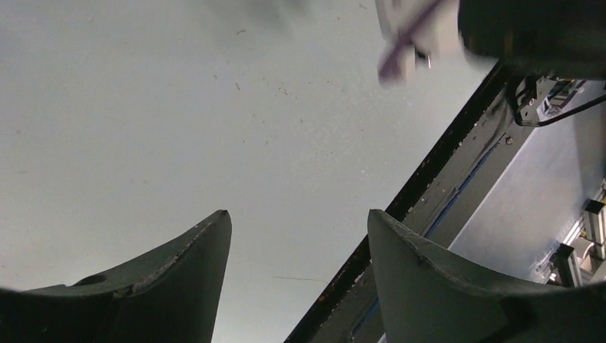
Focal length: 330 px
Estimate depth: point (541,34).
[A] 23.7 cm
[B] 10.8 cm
B
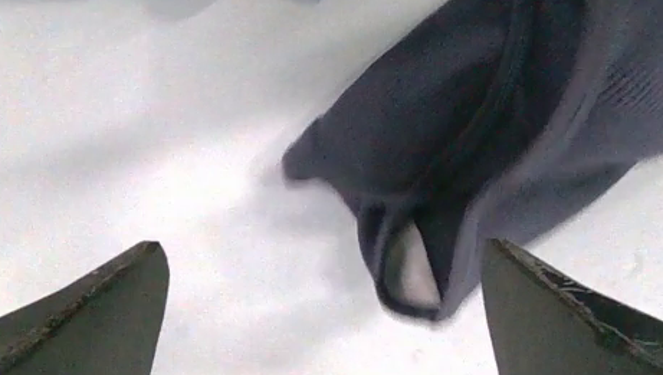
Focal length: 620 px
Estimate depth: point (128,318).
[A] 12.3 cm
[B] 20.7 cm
A
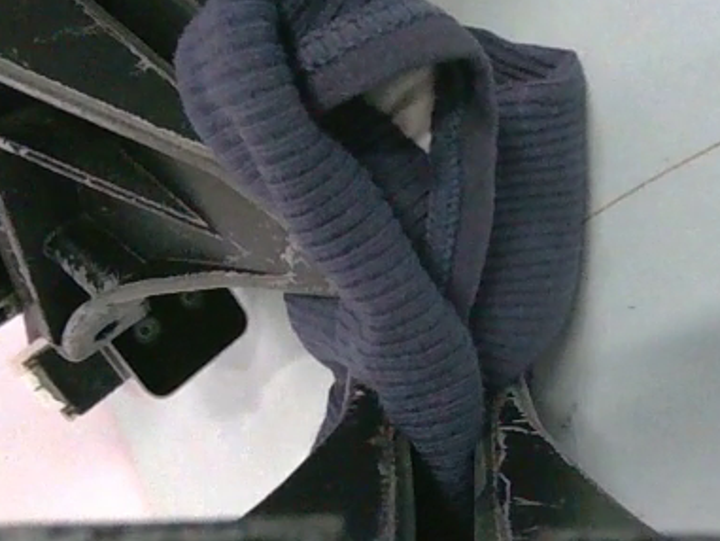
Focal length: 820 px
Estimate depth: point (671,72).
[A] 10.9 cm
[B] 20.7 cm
A
